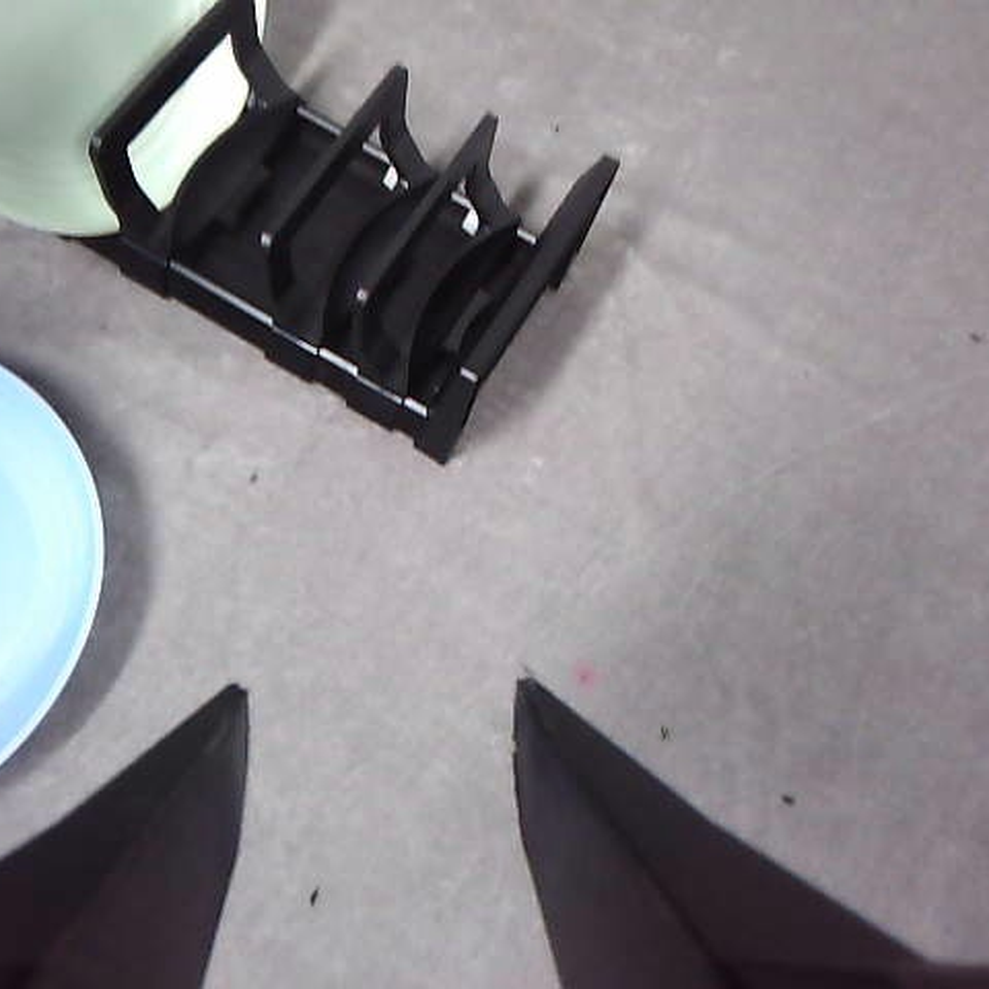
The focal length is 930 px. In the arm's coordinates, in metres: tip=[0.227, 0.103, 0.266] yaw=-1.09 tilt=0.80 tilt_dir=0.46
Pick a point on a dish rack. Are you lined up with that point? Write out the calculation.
Dish rack: at (384, 273)
Going straight down, the gripper lands at: (355, 847)
Gap right in the image ≈ 0.005 m
Gap up in the image ≈ 0.200 m
Image right, in the arm's axes = (cos(yaw), sin(yaw)) = (cos(-1.09), sin(-1.09)) = (0.462, -0.887)
Image up, in the arm's axes = (-sin(yaw), cos(yaw)) = (0.887, 0.462)
Move = gap right × image right + gap up × image up = 0.005 × (0.462, -0.887) + 0.200 × (0.887, 0.462) = (0.180, 0.088) m
Goal = tip + move = (0.227, 0.103) + (0.180, 0.088) = (0.407, 0.191) m
Length of the move = √(0.180² + 0.088²) = 0.200 m
Lined up (within 0.02 m)? 0.200 ≥ 0.02, so no
